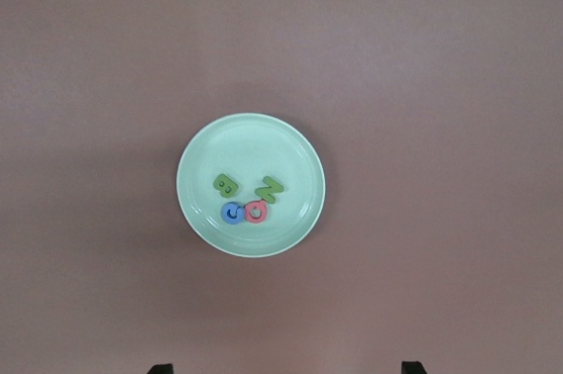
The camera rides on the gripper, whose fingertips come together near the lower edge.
tip-to-green plate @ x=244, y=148 offset: 3.1 in left; 5.0 in up; 14.5 in forward
